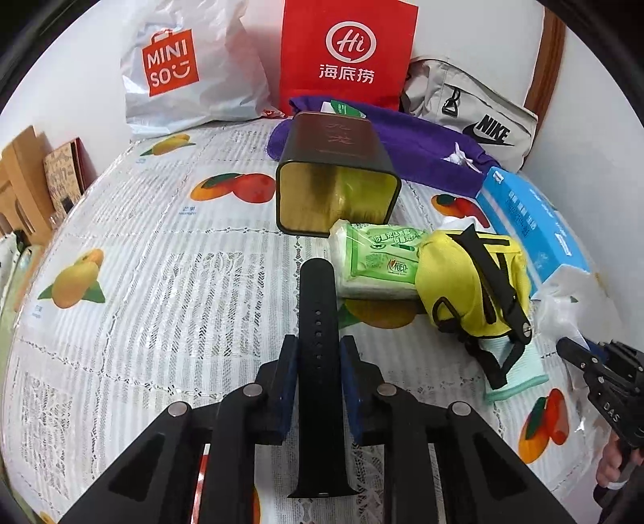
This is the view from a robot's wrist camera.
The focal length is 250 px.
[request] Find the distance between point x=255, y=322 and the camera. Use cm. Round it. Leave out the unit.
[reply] 14
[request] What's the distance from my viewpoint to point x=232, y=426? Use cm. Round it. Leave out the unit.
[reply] 6
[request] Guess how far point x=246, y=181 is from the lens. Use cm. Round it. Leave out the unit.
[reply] 22
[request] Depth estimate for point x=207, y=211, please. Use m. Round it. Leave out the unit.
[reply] 0.19
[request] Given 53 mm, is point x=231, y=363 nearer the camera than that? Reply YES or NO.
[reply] NO
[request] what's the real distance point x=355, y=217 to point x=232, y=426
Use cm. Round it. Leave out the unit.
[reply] 15
